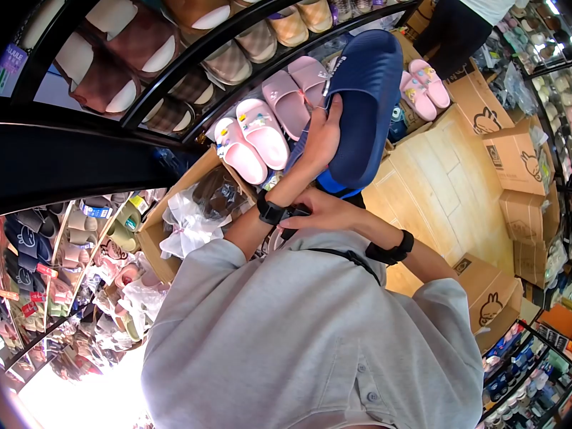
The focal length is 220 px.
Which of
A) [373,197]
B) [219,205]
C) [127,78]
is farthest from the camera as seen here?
[373,197]

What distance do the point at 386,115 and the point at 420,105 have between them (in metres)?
0.641

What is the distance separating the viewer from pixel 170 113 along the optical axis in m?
0.487

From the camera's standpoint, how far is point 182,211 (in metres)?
0.792

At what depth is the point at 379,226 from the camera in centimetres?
36.5

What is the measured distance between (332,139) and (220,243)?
10.58 inches

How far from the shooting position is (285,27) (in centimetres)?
44.1

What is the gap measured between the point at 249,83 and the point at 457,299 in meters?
0.755

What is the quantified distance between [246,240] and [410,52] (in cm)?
101.1

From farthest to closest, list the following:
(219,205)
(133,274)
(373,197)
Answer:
(373,197) > (133,274) > (219,205)

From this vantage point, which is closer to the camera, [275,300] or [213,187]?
[275,300]

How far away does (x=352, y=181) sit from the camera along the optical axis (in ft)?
1.112

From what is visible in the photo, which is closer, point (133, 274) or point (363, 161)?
point (363, 161)

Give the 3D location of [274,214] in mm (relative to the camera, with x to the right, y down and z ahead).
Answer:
(-20, -1, 374)

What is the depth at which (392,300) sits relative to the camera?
35.8 cm

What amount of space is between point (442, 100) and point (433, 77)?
129mm

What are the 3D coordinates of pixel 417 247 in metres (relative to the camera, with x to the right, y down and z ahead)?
(0.242, 0.060, 0.351)

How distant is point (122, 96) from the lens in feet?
0.925

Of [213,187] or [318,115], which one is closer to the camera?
[318,115]

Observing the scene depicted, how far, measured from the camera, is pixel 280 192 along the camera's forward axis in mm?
375

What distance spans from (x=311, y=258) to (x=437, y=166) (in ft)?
5.663

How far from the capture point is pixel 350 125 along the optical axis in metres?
0.328

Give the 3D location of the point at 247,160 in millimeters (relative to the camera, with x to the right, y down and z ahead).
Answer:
(-122, -167, 665)
